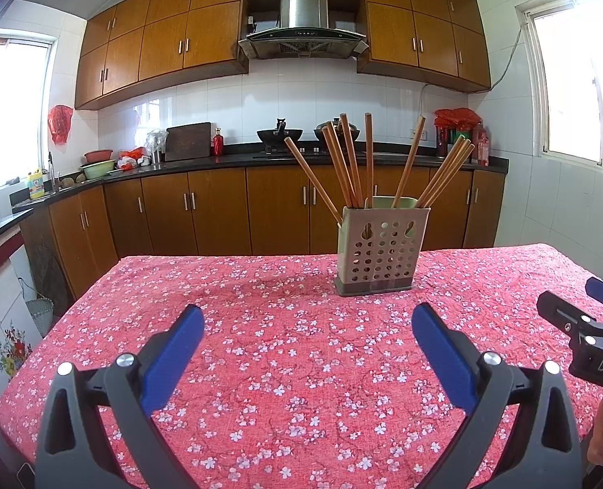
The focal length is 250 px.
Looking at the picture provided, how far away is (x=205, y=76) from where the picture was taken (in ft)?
5.19

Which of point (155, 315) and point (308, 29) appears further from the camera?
point (308, 29)

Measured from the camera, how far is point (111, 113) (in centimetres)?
168.8

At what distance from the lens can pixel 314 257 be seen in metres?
0.50

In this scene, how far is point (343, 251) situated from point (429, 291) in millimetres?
170

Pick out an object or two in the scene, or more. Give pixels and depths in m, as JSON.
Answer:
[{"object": "perforated beige utensil holder", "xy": [379, 250], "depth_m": 0.360}]

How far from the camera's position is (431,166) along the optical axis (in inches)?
56.18

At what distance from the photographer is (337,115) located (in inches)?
71.47

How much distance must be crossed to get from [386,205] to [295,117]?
5.650 ft

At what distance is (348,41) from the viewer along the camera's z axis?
49.63 inches

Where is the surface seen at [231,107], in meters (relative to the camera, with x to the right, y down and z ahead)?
(-0.578, -1.100, 1.769)

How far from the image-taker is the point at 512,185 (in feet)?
4.50

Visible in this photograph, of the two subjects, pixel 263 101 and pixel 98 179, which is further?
pixel 263 101

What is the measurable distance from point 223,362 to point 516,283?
1.748ft

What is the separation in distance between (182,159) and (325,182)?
1.20 m

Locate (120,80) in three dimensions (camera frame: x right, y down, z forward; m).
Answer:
(-1.449, -1.276, 1.277)

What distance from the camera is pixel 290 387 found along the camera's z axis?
0.748 feet

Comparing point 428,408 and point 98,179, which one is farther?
point 98,179
